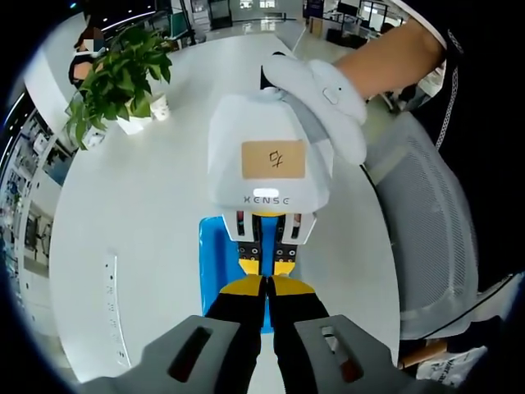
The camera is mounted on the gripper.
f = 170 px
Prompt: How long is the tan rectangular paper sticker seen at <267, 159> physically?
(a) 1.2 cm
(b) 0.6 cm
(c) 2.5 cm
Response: c

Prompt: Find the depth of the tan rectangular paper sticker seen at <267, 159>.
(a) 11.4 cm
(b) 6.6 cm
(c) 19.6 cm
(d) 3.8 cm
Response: b

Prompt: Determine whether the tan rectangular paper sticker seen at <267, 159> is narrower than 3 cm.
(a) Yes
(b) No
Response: a

